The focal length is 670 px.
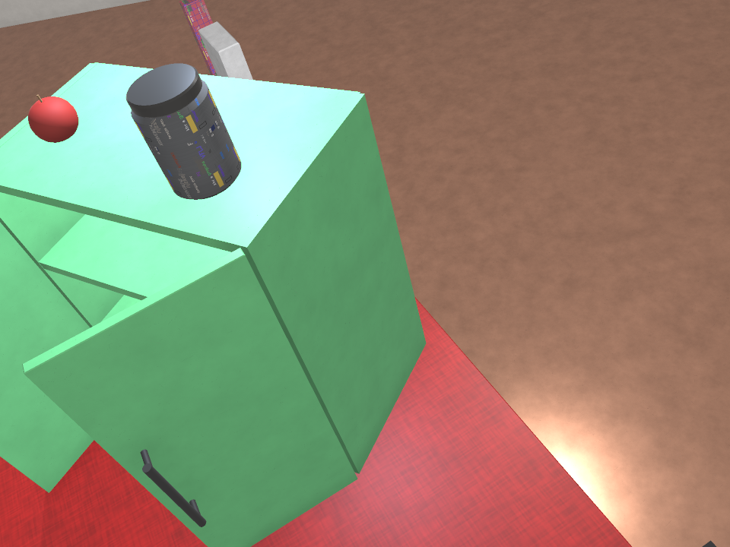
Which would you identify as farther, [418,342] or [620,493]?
[620,493]

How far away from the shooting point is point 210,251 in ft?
3.14

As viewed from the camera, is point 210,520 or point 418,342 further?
point 418,342

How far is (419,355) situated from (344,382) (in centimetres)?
27.5

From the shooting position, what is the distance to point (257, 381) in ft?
2.65

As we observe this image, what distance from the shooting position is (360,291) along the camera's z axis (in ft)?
3.07

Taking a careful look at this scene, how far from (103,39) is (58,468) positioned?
3291 millimetres

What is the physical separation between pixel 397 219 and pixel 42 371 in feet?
5.80

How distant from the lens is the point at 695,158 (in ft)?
7.32

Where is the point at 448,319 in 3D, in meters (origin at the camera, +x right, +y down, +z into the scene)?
(0.249, 0.138, 2.009)

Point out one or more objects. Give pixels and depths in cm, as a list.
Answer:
- jar (184, 131): 68.5 cm

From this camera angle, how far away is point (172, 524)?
1.08 metres

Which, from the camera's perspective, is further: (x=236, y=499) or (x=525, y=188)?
(x=525, y=188)

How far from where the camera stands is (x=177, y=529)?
1.08 meters

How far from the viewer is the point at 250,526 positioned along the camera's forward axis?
996mm

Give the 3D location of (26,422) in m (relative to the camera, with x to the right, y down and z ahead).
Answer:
(-0.551, 0.242, 1.092)

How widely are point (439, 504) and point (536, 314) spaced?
3.408 ft

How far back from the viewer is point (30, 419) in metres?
1.10
